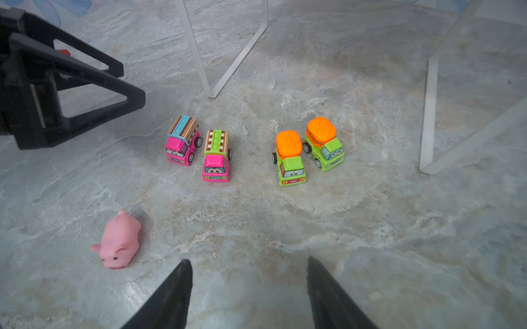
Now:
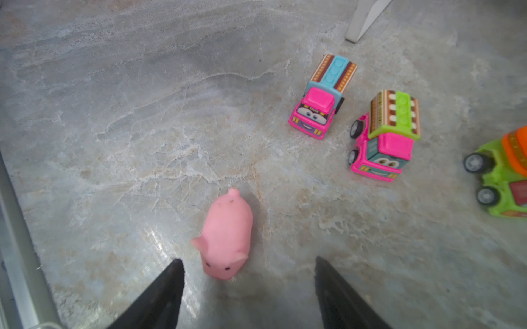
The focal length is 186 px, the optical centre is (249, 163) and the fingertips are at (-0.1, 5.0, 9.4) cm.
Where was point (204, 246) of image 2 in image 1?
[99, 249]
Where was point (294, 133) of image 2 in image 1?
[173, 165]
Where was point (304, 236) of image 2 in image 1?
[177, 228]
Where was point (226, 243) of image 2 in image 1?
[112, 243]
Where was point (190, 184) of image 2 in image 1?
[102, 217]
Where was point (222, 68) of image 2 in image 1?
[126, 133]
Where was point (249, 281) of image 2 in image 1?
[141, 267]
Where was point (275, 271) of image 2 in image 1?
[158, 256]
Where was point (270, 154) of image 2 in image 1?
[157, 183]
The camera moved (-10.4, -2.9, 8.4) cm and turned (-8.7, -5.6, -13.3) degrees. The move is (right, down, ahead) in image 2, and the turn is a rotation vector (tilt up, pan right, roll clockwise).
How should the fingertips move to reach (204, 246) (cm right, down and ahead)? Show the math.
Match in image 1: (99, 249)
Lens distortion: small
With the camera's turn undone = (99, 249) rotated by (8.7, 5.6, 13.3) degrees = (121, 182)
Parallax in x = 121 - 204 = -83 px
Pixels from centre = 121 - 249 = -128 px
Depth = (focal length * move right - pixels from centre * move ahead) / parallax = (186 * (-10.4) - (-128) * 8.4) / (-83) = (-1934.4 - (-1075.2)) / (-83) = -859.2 / (-83) = 10.4 cm
Right of the camera ~ -2.5 cm
Down from the camera ~ 4.4 cm
From the fingertips = (right, down, depth) - fingertips = (-2.5, 4.4, 10.4) - (-0.1, 5.0, 9.4) = (-2.4, -0.6, 1.0) cm
Between the fingers? maybe
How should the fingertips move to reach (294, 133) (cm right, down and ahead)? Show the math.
Match in image 1: (173, 165)
Lens distortion: small
With the camera's turn undone = (173, 165) rotated by (8.7, 5.6, 13.3) degrees = (197, 122)
Parallax in x = 197 - 294 = -97 px
Pixels from centre = 197 - 249 = -52 px
Depth = (focal length * move right - pixels from centre * move ahead) / parallax = (186 * (-10.4) - (-52) * 8.4) / (-97) = (-1934.4 - (-436.8)) / (-97) = -1497.6 / (-97) = 15.4 cm
Right of the camera ~ 3.7 cm
Down from the camera ~ -2.3 cm
From the fingertips = (right, down, depth) - fingertips = (3.7, -2.3, 15.4) - (-0.1, 5.0, 9.4) = (3.8, -7.3, 6.0) cm
Between the fingers? no
